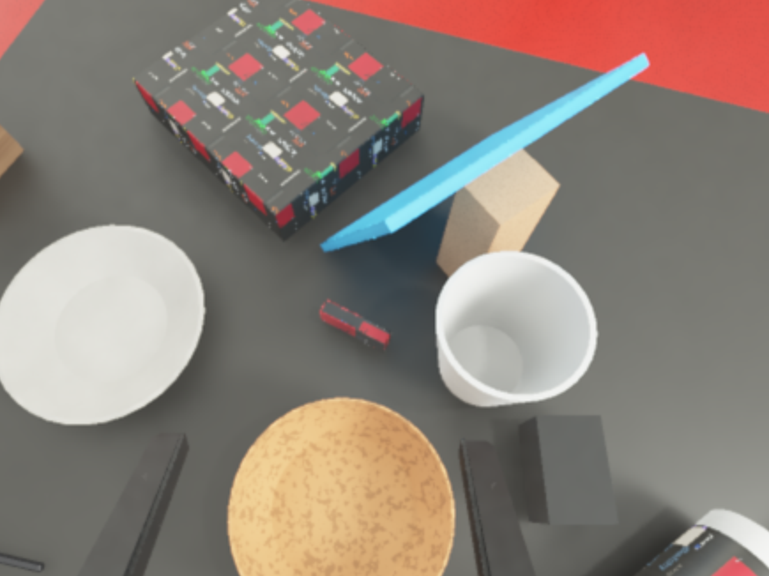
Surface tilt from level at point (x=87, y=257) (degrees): 34°
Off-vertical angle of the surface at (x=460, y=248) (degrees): 0°
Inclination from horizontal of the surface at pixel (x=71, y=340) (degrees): 0°
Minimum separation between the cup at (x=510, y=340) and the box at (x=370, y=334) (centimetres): 3.3 centimetres
